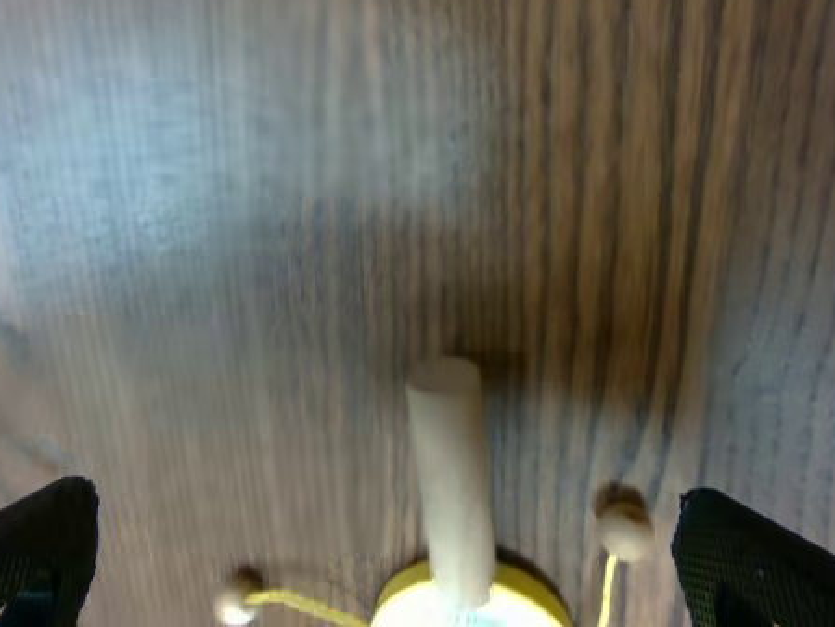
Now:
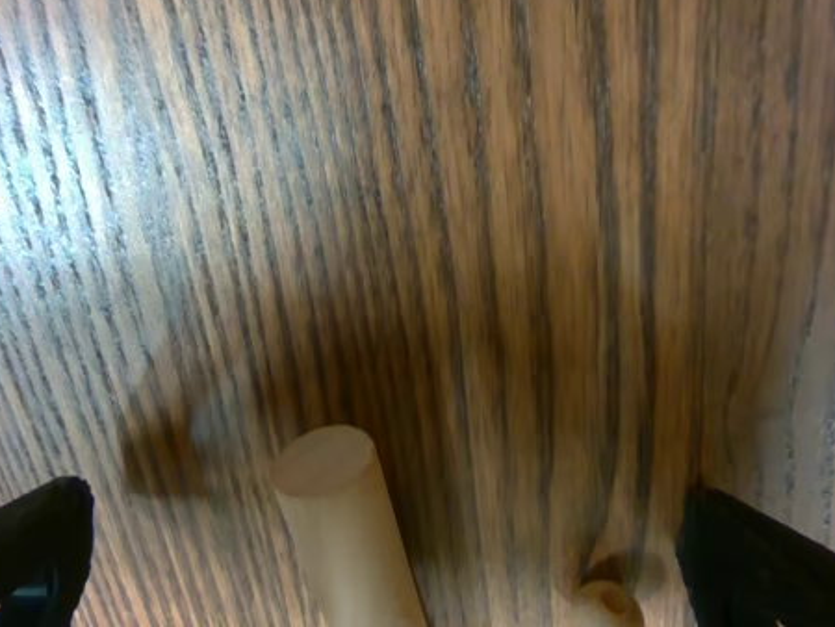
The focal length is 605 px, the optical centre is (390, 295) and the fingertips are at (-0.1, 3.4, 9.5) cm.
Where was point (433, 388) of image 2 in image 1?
[522, 341]
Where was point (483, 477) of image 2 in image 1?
[547, 413]
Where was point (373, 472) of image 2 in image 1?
[478, 388]
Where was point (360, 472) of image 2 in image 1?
[470, 387]
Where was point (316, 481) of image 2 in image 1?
[441, 386]
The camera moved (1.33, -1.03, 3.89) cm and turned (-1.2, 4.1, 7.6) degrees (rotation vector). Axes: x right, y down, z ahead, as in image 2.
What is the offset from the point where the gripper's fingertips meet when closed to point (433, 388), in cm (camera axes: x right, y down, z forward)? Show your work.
Same point in image 1: (522, 341)
Lens distortion: small
With the camera's turn undone = (522, 341) rotated by (1.2, -4.1, -7.6) degrees = (481, 313)
Disparity in y = 313 - 388 = -75 px
Pixels from centre = 313 - 295 = 18 px
Depth = (focal length · move down - pixels from centre · move ahead) / disparity = (605 · (-1.03) - 18 · 3.89) / (-75) = (-623.15 - 70.02) / (-75) = -693.17 / (-75) = 9.2 cm
Right of the camera = (x - centre x) · depth / focal length = (433 - 390) · 9.2 / 605 = 0.7 cm
Down from the camera = (y - centre y) · depth / focal length = (388 - 295) · 9.2 / 605 = 1.4 cm
From the fingertips = (right, down, depth) - fingertips = (0.7, 1.4, 9.2) - (-0.1, 3.4, 9.5) = (0.8, -2.0, -0.3) cm
Between the fingers? no
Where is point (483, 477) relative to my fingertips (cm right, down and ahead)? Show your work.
Same point in image 1: (547, 413)
Lens distortion: small
With the camera's turn undone = (547, 413) rotated by (1.2, -4.1, -7.6) degrees = (514, 380)
Disparity in y = 380 - 477 = -97 px
Pixels from centre = 380 - 295 = 85 px
Depth = (focal length · move down - pixels from centre · move ahead) / disparity = (605 · (-1.03) - 85 · 3.89) / (-97) = (-623.15 - 330.65) / (-97) = -953.8 / (-97) = 9.8 cm
Right of the camera = (x - centre x) · depth / focal length = (483 - 390) · 9.8 / 605 = 1.5 cm
Down from the camera = (y - centre y) · depth / focal length = (477 - 295) · 9.8 / 605 = 2.9 cm
From the fingertips = (right, down, depth) - fingertips = (1.5, 2.9, 9.8) - (-0.1, 3.4, 9.5) = (1.6, -0.5, 0.3) cm
Between the fingers? yes
